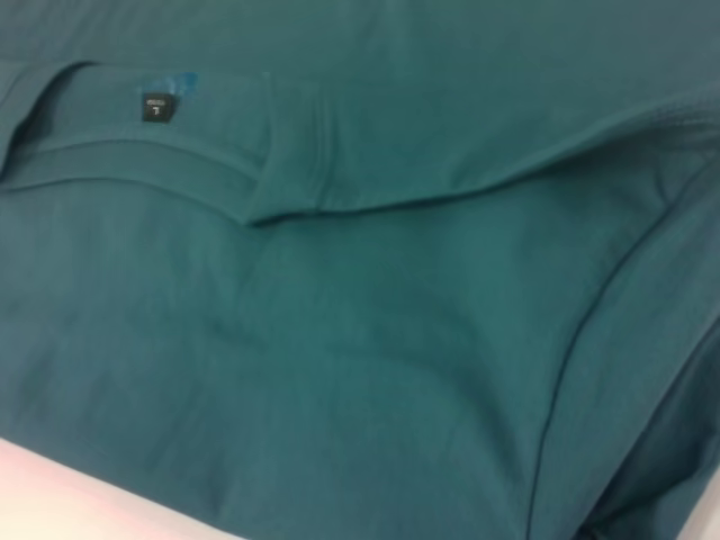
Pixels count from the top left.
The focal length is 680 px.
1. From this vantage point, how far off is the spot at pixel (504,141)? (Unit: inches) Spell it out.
Eleven inches
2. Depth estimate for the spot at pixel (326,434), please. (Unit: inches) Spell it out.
Ten inches
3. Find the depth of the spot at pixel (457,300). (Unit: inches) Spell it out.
Ten inches
